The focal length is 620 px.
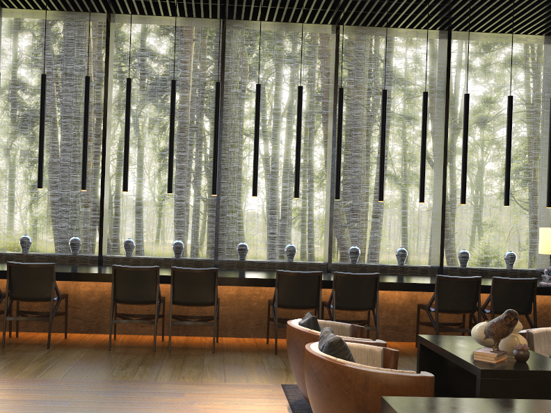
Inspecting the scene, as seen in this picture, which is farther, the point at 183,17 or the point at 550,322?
the point at 183,17

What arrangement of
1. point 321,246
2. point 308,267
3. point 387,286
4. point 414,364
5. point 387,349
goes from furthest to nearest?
1. point 321,246
2. point 308,267
3. point 387,286
4. point 414,364
5. point 387,349

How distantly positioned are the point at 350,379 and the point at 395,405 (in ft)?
1.49

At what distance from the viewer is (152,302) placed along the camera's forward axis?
19.8 ft

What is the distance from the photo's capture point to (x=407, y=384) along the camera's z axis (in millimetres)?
2988

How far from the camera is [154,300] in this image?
602cm

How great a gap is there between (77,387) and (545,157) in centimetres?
697

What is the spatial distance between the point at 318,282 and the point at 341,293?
10.5 inches

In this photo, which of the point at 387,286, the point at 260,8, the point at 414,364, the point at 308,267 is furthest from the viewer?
the point at 308,267

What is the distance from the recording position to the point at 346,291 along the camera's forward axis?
6.17 meters

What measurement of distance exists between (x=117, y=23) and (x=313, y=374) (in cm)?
625

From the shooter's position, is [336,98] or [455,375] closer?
[455,375]

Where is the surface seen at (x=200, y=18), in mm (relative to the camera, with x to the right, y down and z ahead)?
(-986, -2446, 8056)

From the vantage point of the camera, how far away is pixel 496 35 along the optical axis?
8509 millimetres

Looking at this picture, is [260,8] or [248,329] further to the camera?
[260,8]

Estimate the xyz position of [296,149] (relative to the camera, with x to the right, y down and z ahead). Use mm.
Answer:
(235, -633, 6951)

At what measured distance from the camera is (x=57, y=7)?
7789 millimetres

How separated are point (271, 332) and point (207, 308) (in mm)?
765

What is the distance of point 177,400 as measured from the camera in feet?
14.1

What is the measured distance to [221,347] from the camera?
6.20 metres

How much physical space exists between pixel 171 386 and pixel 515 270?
18.3 ft

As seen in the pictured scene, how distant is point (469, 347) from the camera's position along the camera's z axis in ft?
13.2

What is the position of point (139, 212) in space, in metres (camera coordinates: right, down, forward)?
(-4.62, 0.20, 20.71)
